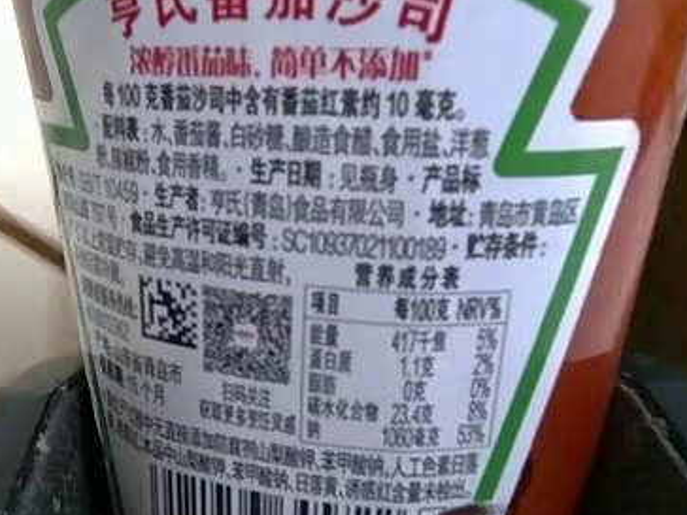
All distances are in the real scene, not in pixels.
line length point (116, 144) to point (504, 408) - 0.04 meters.
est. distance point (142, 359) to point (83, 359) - 0.02 meters.
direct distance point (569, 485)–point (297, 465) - 0.03 meters.
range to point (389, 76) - 0.05 meters.
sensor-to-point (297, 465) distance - 0.06 meters.
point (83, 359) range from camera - 0.08 meters.
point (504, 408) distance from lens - 0.06 meters.
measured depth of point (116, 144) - 0.06 meters.
